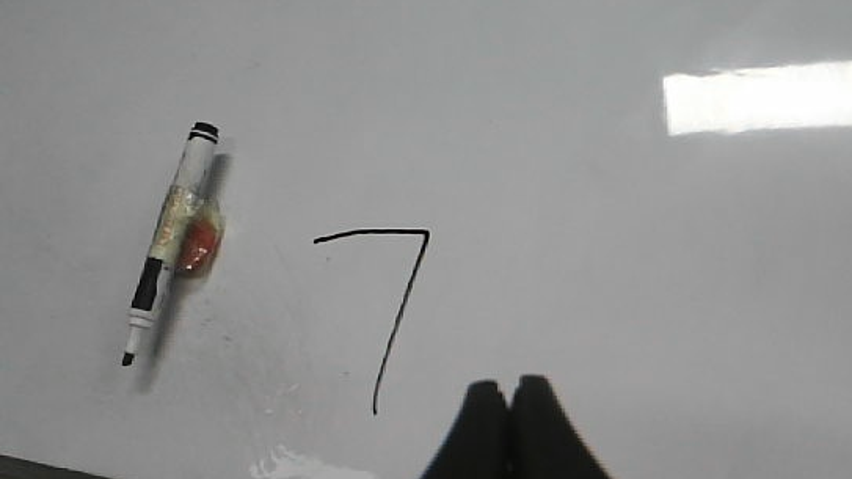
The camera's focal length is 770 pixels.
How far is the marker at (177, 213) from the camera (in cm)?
41.4
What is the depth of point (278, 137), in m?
0.449
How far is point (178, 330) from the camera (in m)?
0.430
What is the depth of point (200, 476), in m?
0.394
